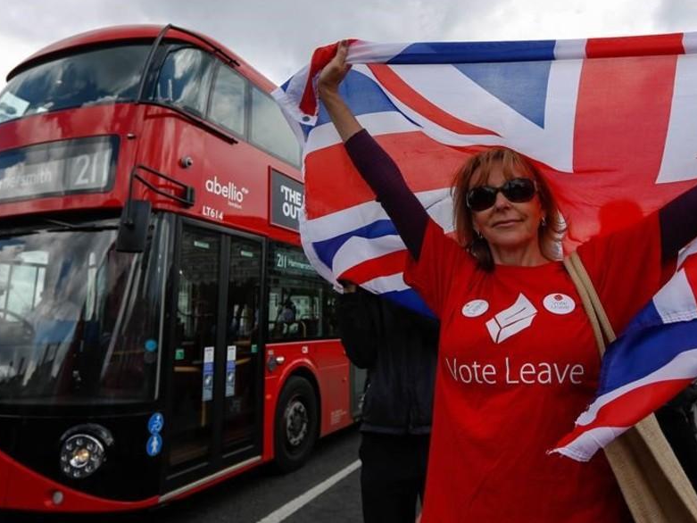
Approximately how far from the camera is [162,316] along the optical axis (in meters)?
4.24

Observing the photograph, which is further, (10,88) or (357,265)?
(10,88)

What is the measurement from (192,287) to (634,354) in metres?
3.86

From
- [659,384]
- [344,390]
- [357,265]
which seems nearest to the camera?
[659,384]

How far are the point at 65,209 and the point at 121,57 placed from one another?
1.48 m

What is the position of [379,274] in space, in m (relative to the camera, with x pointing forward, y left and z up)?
(2.29, -0.13, -0.05)

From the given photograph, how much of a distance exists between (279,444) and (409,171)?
4.02 metres

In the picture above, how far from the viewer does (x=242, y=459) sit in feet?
16.7

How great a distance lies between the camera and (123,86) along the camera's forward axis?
4725mm

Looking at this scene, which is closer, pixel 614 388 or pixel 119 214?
pixel 614 388

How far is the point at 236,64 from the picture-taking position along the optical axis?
18.4 feet

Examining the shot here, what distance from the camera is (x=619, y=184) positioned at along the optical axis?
78.2 inches

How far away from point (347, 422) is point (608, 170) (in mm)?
5776

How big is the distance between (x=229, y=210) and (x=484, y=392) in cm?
412

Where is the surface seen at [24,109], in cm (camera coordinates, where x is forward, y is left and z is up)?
(507, 285, 135)

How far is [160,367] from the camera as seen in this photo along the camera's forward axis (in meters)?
4.16

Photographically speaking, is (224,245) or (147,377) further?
(224,245)

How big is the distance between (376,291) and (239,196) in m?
3.37

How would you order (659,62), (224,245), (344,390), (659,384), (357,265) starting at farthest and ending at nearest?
(344,390)
(224,245)
(357,265)
(659,62)
(659,384)

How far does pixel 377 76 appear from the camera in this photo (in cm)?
240

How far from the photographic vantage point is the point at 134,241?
385cm

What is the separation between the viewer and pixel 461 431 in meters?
1.43

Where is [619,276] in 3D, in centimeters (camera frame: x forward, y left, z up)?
(139, -69, -4)
